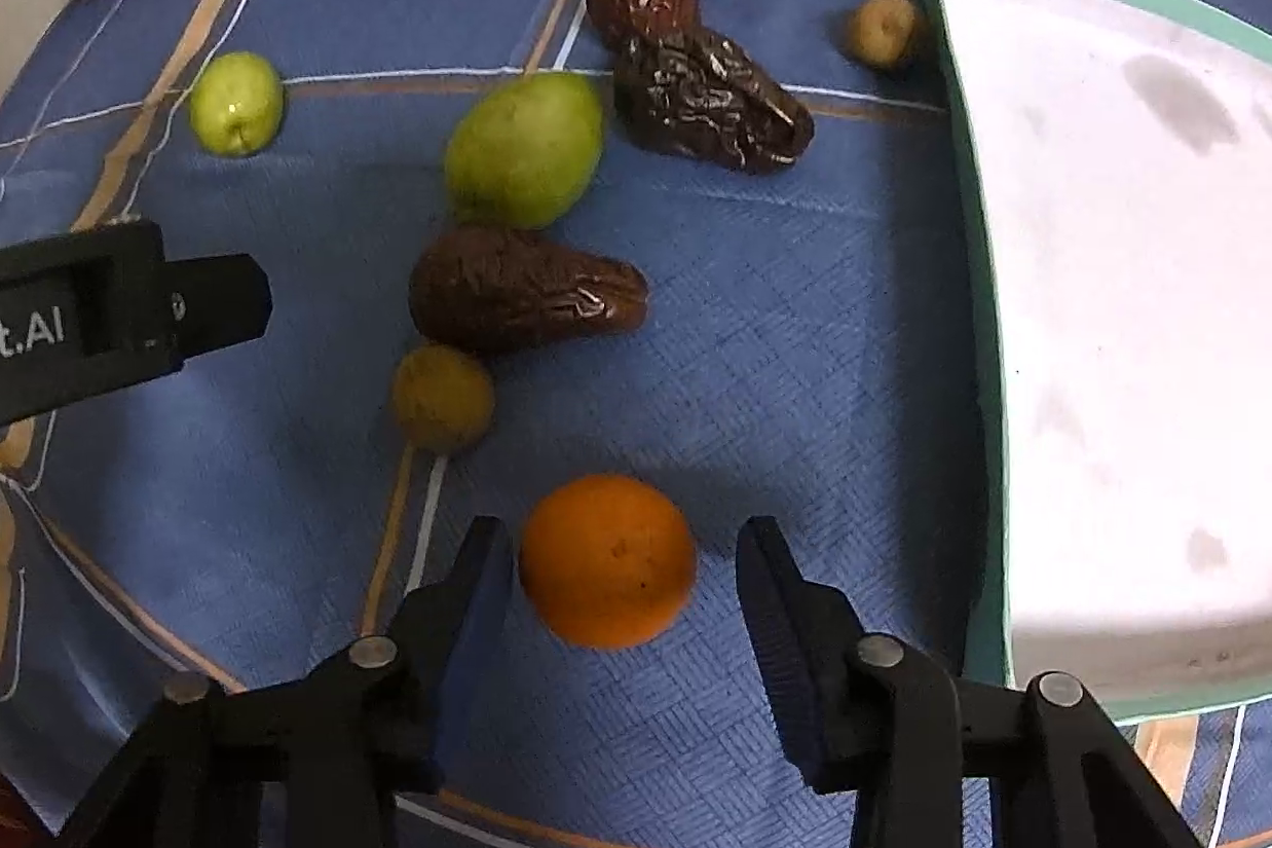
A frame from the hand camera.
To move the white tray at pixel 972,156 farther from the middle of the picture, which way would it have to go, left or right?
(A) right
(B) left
(A) right
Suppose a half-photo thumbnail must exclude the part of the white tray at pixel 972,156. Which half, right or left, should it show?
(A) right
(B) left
(B) left
